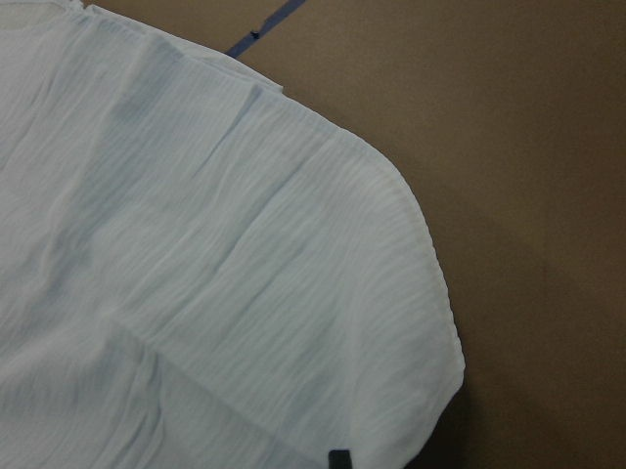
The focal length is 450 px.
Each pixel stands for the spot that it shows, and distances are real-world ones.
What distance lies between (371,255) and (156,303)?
12.6 centimetres

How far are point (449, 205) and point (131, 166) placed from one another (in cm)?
20.5

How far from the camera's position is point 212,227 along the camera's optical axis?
265 millimetres

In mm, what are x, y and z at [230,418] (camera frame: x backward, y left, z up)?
(-230, 43, -95)

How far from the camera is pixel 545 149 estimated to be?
23.0 cm

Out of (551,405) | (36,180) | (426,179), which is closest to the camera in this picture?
(551,405)

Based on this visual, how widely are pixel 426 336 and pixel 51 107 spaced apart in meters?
0.325

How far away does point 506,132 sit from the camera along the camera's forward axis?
239 mm

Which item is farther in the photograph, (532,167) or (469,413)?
(532,167)

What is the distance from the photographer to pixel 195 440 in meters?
0.229

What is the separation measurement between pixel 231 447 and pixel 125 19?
0.319m

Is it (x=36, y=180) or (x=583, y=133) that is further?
(x=36, y=180)

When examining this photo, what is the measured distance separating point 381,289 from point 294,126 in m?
0.117

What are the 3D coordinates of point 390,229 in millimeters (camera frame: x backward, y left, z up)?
(-224, -38, 2)

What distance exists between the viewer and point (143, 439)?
0.238m

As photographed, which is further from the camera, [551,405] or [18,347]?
[18,347]

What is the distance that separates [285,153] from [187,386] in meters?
0.140

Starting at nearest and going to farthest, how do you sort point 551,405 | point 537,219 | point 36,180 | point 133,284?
point 551,405
point 537,219
point 133,284
point 36,180

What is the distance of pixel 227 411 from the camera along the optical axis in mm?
231

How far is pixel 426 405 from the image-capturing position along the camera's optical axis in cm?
18.6

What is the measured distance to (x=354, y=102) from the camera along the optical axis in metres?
0.270

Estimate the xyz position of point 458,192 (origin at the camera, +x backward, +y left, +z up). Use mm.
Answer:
(-236, -75, 21)

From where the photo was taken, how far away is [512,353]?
0.679 feet
